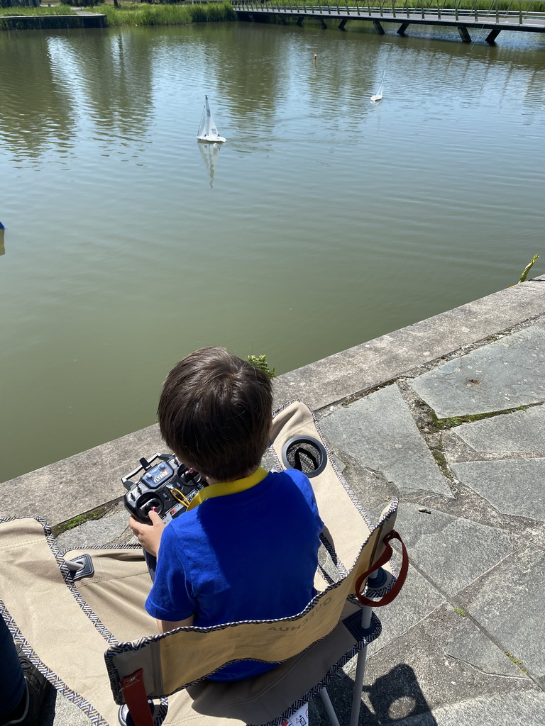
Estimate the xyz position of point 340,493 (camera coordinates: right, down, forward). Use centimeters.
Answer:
(21, 41, 171)

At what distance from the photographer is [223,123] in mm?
15383

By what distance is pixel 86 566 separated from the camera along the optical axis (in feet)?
5.11

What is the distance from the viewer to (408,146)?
12484mm

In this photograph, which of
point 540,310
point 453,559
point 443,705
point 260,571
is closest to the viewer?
point 260,571

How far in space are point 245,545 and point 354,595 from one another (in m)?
0.36

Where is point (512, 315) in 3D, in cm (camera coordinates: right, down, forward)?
(179, -36, 410)

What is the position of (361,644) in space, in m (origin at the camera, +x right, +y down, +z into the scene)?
(0.22, 0.70, 1.35)

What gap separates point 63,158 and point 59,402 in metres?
8.57

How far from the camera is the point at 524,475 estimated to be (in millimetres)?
2586

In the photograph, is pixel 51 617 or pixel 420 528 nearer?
pixel 51 617

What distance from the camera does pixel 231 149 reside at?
12.7 metres

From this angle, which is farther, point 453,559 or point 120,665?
point 453,559

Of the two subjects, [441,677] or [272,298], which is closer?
[441,677]

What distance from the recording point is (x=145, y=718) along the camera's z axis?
1.04 metres

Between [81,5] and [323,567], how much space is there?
6397 cm

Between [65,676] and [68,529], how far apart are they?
110 centimetres

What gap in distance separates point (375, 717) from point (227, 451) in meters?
1.08

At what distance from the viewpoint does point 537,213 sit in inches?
353

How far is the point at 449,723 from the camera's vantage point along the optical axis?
162cm

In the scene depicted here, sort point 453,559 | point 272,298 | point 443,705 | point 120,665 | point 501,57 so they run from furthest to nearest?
point 501,57 → point 272,298 → point 453,559 → point 443,705 → point 120,665

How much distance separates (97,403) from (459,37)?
42907 millimetres

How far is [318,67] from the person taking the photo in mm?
25375
